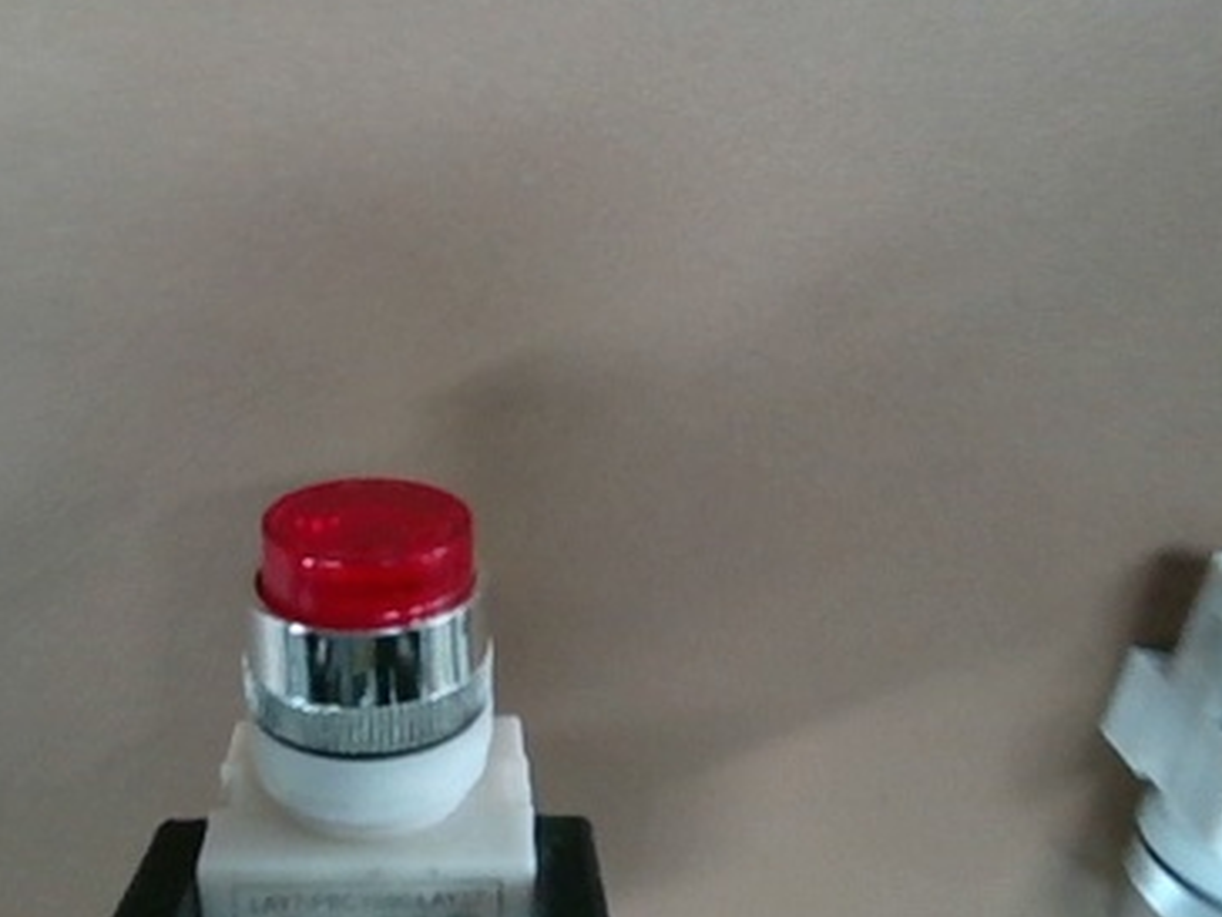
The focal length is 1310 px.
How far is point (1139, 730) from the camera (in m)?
0.181
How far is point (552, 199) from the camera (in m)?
0.163
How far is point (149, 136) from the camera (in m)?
0.160
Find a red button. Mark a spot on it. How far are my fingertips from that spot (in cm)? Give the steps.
Where the fingertips would meet: pixel (375, 893), depth ≈ 16.4 cm
Red button: pixel (367, 552), depth ≈ 14.5 cm
Forward = object depth - fingertip depth = 14.5 - 16.4 = -1.9 cm
Right of the fingertips ≈ 0.0 cm
Down from the fingertips ≈ -4.5 cm
Distance = √(forward² + right² + down²) = √((-1.9)² + 0.0² + (-4.5)²) = 4.9 cm
